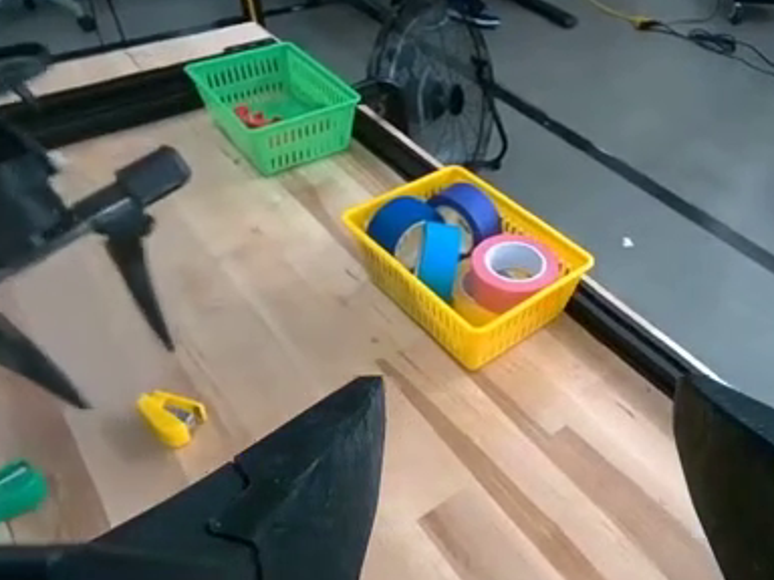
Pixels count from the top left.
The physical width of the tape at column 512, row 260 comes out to 6 cm.
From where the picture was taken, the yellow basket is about 41 cm away.
